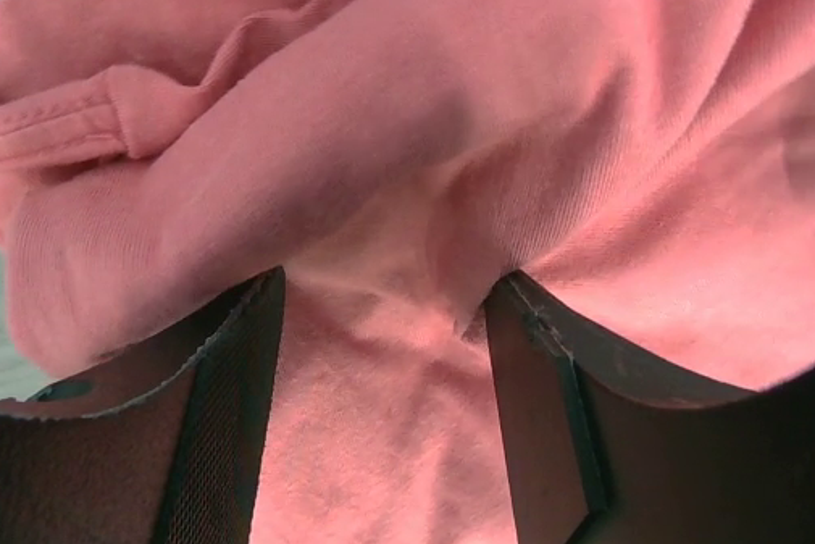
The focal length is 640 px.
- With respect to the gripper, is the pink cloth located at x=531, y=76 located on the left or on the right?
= right
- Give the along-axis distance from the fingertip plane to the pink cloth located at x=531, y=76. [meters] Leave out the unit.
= 0.008
